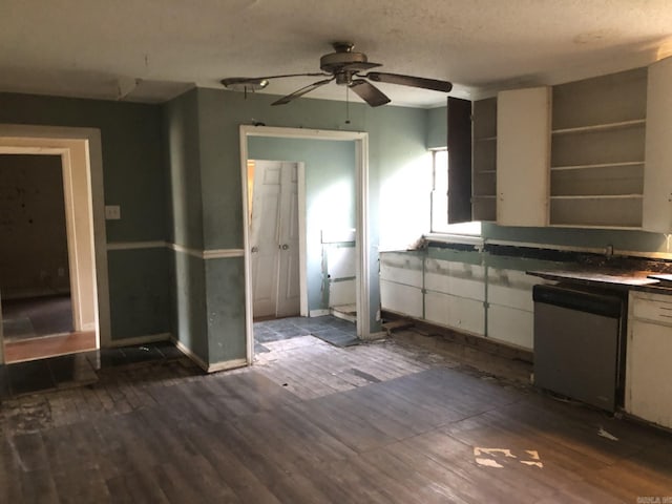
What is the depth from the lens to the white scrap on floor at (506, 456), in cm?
299.2
